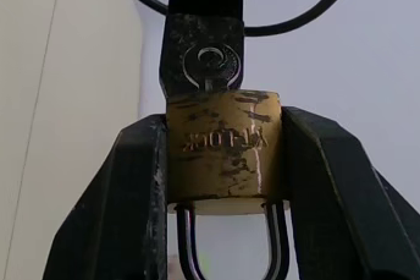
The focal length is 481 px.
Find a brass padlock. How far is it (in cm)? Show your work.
Location: (224, 147)
Opposite edges: (223, 92), (225, 198)
Size in pixels = sqrt((225 - 223)^2 + (198 - 92)^2) = 106 px
Actual size ≈ 2.1 cm
Distance from the camera = focal length * actual size / size in pixels = 481 * 2.1 / 106 = 9.5 cm
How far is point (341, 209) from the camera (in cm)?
6.5
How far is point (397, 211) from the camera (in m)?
0.07
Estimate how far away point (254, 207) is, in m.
0.10
